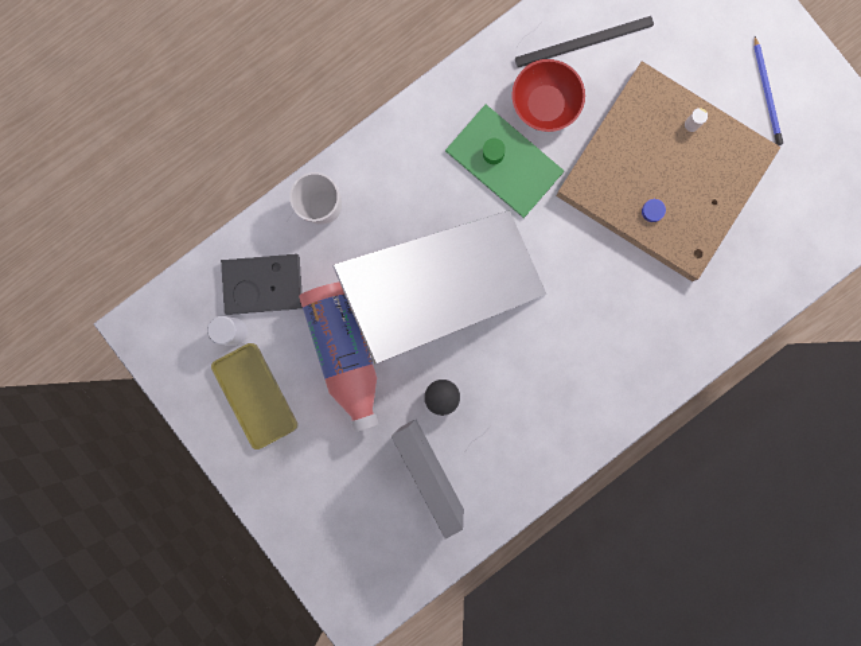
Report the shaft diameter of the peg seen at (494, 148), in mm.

around 27 millimeters

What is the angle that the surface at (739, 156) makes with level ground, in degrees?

around 0 deg

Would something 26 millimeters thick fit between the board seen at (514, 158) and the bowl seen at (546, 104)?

no

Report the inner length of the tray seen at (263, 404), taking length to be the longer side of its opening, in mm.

around 114 millimeters

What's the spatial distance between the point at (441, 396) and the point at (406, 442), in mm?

around 85 millimeters

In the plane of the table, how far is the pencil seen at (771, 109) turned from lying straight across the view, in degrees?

around 78 deg

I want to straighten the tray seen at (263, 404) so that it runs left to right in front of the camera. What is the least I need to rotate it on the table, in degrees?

around 62 deg

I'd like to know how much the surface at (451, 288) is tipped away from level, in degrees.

around 32 deg

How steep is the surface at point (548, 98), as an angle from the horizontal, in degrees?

around 0 deg

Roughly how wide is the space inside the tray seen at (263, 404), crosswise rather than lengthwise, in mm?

around 54 millimeters

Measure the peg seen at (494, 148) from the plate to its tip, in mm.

around 21 millimeters

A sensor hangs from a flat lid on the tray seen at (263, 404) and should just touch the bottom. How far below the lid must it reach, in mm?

around 8 millimeters

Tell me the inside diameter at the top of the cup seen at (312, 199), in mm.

around 52 millimeters

